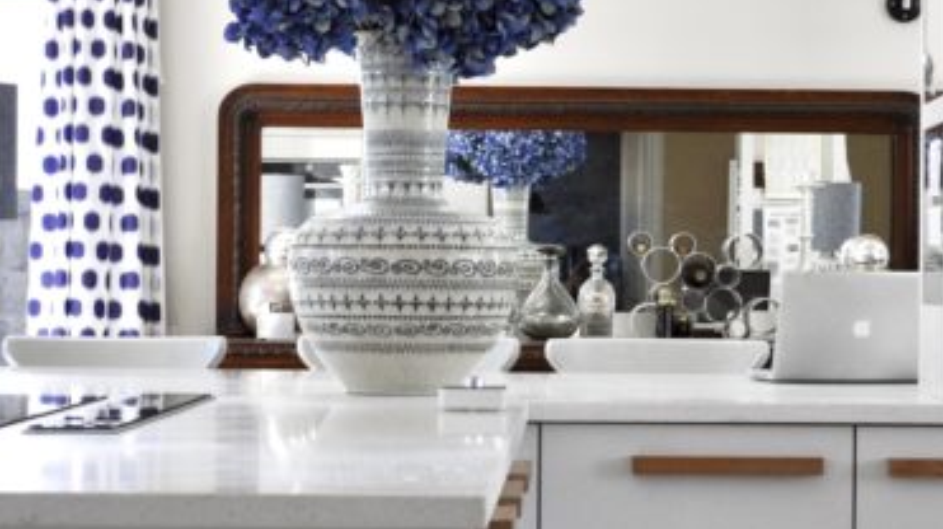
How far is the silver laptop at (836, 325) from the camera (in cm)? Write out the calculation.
Edge pixels: (772, 328), (920, 328)
True size ~ 26.2 cm
Size in pixels = 920 - 772 = 148 px
Focal length ~ 2140 px
Distance from the camera = focal length * true size / size in pixels = 2140 * 26.2 / 148 = 378.8 cm
